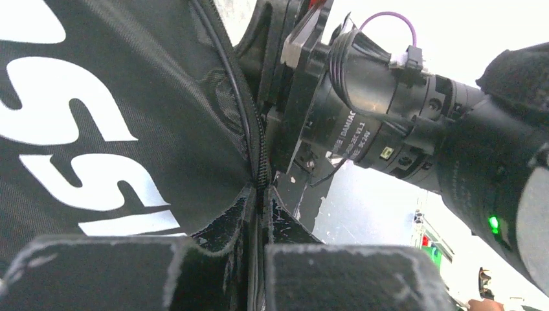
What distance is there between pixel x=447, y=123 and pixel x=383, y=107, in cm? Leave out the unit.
2.8

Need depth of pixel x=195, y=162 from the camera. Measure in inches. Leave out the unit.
6.3

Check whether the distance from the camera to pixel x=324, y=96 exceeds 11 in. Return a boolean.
false

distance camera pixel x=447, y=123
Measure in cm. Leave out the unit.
12.2

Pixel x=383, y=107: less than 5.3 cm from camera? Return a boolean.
false

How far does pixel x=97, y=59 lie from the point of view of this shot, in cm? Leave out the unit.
12.7

